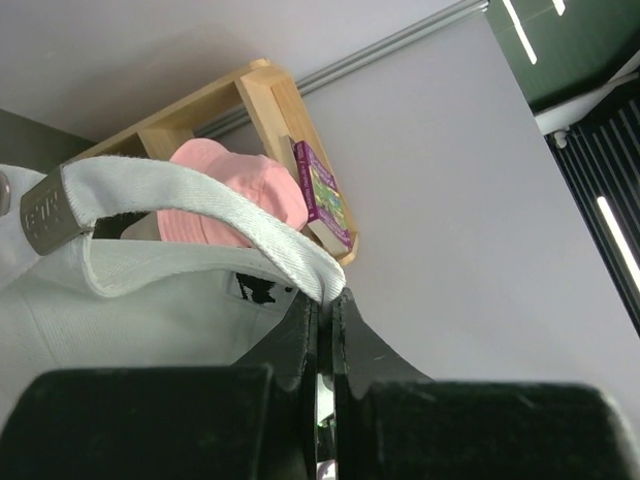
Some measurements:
Query: What is the depth value of point (387, 445), in centimetres? Just the number.
Result: 3.0
Query: i need the depth for point (133, 398)
Give it in centimetres. Just the number.
Result: 3.3
Query: Need the farther of point (42, 144) and point (89, 299) from the camera.
Result: point (42, 144)
